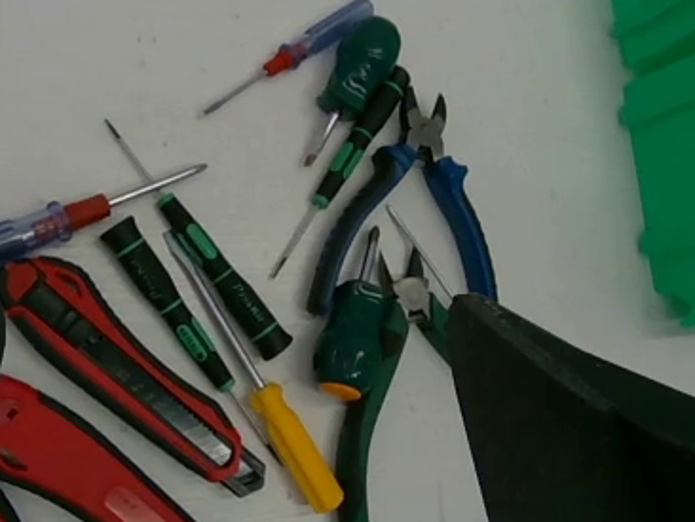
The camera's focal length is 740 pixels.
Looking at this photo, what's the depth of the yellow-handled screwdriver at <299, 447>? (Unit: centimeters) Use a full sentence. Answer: The camera is separated from the yellow-handled screwdriver at <299, 447> by 36.7 centimeters.
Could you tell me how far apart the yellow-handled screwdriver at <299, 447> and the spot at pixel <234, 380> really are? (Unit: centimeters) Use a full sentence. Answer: Measured point to point, the yellow-handled screwdriver at <299, 447> and the spot at pixel <234, 380> are 4.5 centimeters apart.
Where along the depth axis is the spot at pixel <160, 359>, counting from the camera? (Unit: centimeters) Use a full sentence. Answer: Measured from the camera, the spot at pixel <160, 359> is 34.5 centimeters away.
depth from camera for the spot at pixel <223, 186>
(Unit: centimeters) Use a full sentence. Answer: The spot at pixel <223, 186> sits 38.5 centimeters from the camera.
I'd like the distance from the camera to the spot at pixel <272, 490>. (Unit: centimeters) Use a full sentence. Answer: Relative to the camera, the spot at pixel <272, 490> sits at a depth of 37.2 centimeters.
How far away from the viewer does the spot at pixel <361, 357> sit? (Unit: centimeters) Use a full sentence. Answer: The camera sees the spot at pixel <361, 357> at a depth of 37.6 centimeters.
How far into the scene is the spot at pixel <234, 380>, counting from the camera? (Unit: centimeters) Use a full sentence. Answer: The range from the camera to the spot at pixel <234, 380> is 36.6 centimeters.
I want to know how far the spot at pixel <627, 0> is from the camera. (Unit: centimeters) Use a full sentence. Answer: Seen from the camera, the spot at pixel <627, 0> lies at a depth of 53.4 centimeters.
